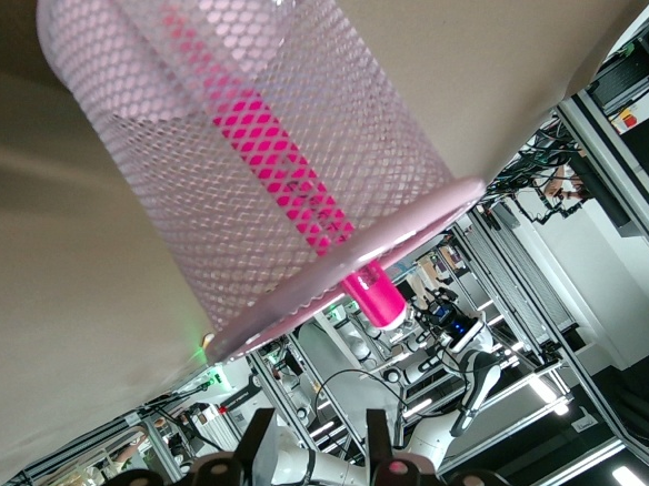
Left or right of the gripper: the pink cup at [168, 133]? Left
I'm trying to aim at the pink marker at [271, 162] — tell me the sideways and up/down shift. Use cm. 0.7 cm left, then 9.2 cm up
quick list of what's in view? Pink mesh cup, pink marker, gripper fingers, white robot arms, metal frames, cables, lights
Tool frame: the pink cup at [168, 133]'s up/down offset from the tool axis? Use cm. 9.9 cm up
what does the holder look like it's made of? Pink-coated metal mesh
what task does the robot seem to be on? Likely handling a pen and its holder
